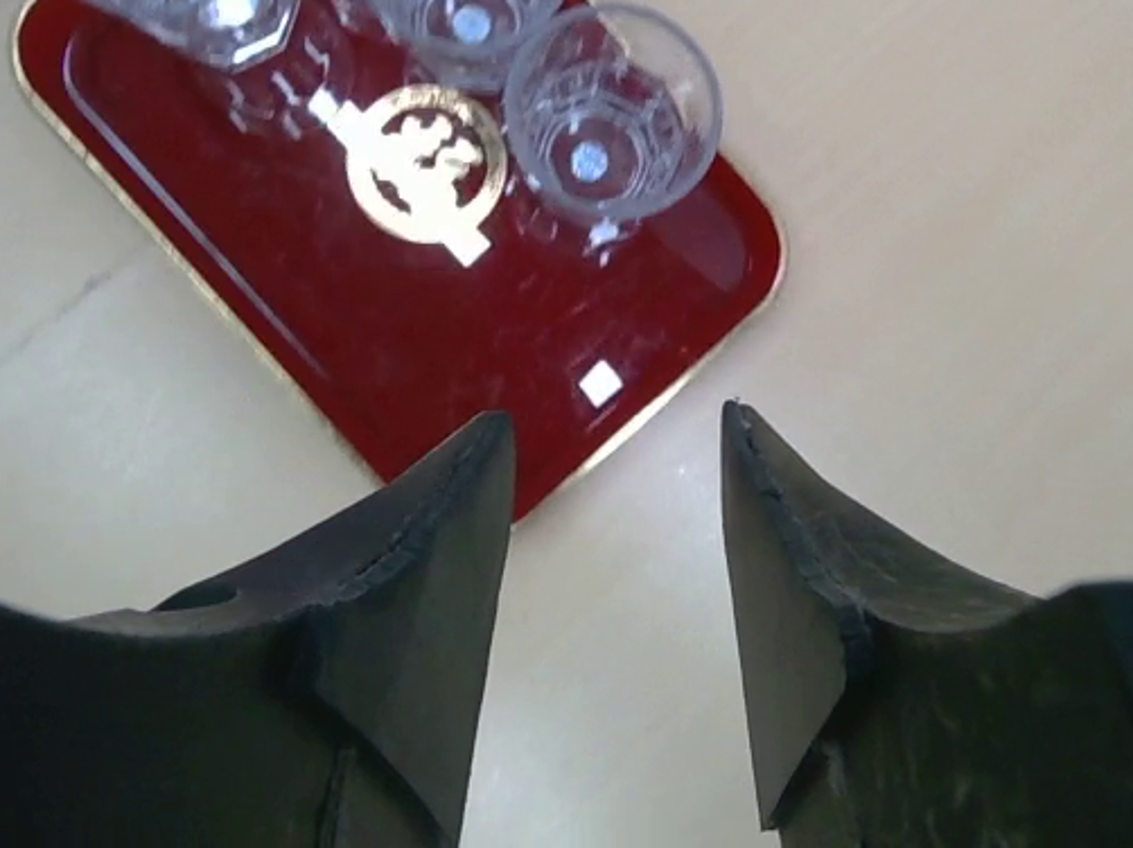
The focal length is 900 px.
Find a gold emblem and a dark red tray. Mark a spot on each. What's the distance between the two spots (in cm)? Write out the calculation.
Gold emblem: pixel (425, 149), depth: about 31.9 cm
Dark red tray: pixel (405, 341), depth: about 31.4 cm
Gap in the image plane: about 6.9 cm
Depth gap = 31.9 - 31.4 = 0.5 cm
Total distance = sqrt(gap in the image plane^2 + depth gap^2) = sqrt(6.9^2 + 0.5^2) = 6.9 cm
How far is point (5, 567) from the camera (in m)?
0.292
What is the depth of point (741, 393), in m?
0.334
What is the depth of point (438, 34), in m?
0.316
